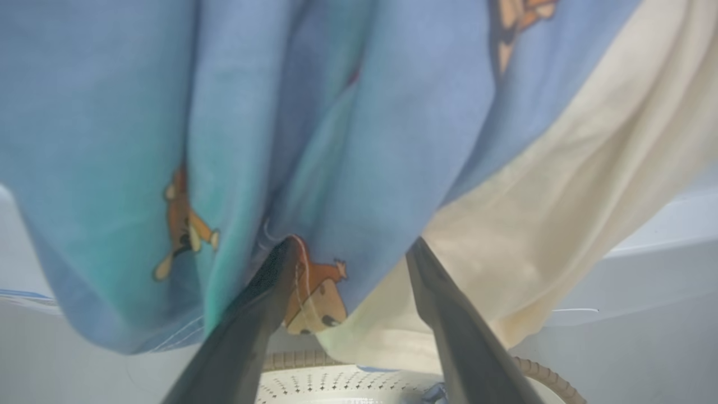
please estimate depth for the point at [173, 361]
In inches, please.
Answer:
Approximately 10.5 in.
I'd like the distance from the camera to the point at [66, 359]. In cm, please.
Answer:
It's roughly 25.7 cm from the lens.
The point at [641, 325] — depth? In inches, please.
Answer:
Close to 13.9 in.
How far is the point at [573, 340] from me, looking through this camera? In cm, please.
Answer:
I'd say 33.4 cm.
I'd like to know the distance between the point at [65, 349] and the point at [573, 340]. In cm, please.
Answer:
About 56.8 cm.
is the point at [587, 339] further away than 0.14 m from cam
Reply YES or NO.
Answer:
YES
